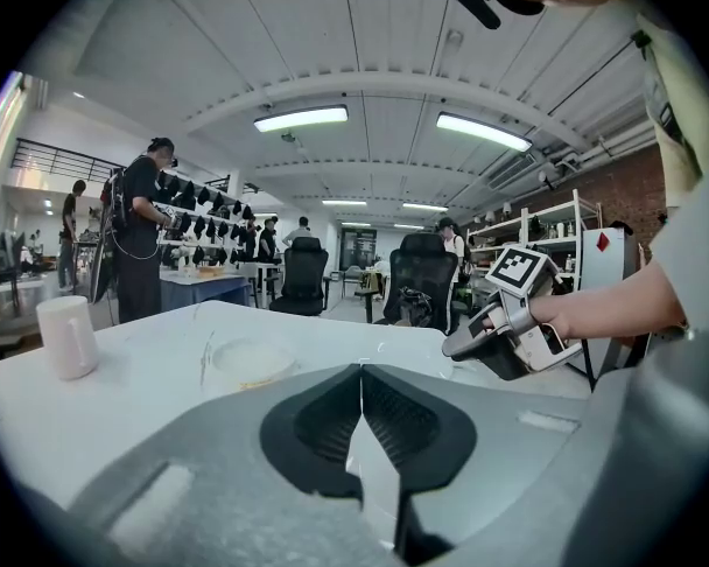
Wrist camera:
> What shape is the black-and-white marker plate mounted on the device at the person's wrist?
The marker plate is square.
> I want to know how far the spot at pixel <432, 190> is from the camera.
About 3.98 metres.
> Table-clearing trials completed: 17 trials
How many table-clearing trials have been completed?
17 trials have been completed.
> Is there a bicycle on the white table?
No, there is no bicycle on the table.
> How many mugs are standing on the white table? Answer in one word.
One
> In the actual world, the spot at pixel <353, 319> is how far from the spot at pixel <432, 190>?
About 3.76 metres.
